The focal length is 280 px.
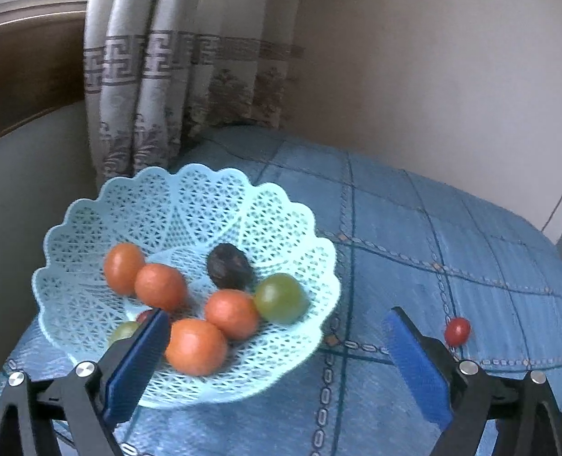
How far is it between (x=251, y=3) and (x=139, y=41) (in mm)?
344

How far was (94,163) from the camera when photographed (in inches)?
10.33

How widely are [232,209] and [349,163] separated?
0.28 meters

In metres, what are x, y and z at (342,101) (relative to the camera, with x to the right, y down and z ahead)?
(0.248, -0.511, 1.029)

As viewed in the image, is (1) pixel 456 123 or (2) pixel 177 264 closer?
(2) pixel 177 264

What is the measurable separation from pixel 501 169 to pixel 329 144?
83.3 cm

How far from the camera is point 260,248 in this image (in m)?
0.25

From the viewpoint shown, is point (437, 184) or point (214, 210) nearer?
point (214, 210)

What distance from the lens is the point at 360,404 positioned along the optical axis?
0.16m

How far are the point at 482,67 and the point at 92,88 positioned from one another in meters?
1.27

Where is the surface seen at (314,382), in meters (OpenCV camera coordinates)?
(0.024, 0.108, 0.174)

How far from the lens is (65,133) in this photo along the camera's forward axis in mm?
238

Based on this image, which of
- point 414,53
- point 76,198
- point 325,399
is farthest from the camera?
point 414,53

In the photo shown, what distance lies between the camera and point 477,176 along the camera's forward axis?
1033mm

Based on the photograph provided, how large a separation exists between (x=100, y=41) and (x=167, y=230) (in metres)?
0.20

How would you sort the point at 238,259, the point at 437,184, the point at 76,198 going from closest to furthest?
1. the point at 238,259
2. the point at 76,198
3. the point at 437,184

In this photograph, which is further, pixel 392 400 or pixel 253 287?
pixel 253 287

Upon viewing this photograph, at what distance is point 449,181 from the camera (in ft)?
3.57

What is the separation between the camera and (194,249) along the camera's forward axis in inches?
9.76

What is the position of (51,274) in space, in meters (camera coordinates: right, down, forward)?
(-0.157, 0.031, 0.142)

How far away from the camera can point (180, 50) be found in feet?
0.88

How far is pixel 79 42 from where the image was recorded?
198 millimetres

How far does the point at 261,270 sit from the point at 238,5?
47.9 cm
